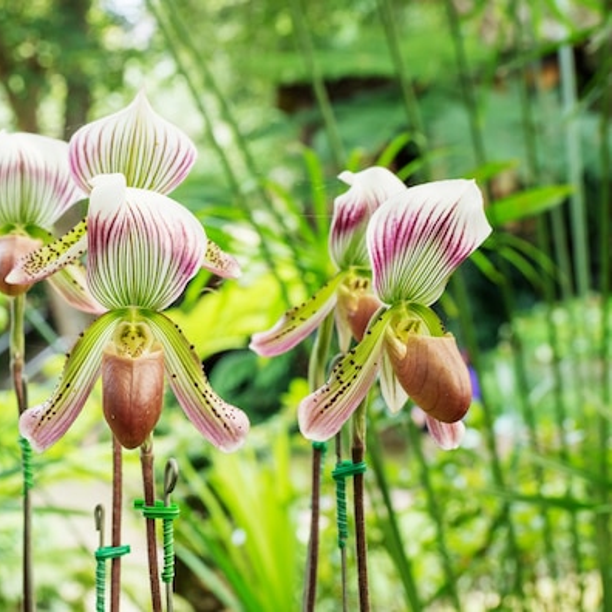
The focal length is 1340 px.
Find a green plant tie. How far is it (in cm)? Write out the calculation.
Position in the image: (340, 481)
Opposite edges: (340, 547), (348, 461)
Size in pixels = √((348 − 340)² + (547 − 461)²) = 86 px
Actual size ≈ 3.4 cm
Depth = focal length × actual size ÷ size in pixels = 1340 × 3.4 ÷ 86 = 53.0 cm
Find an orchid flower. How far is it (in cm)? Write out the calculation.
Position in the image: (135, 323)
Opposite edges: (135, 447), (138, 190)
Size in pixels = √((138 − 135)² + (447 − 190)²) = 257 px
Actual size ≈ 9.2 cm
Depth = focal length × actual size ÷ size in pixels = 1340 × 9.2 ÷ 257 = 48.0 cm
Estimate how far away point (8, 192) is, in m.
0.560
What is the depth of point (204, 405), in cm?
49.4
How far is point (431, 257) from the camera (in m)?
0.482
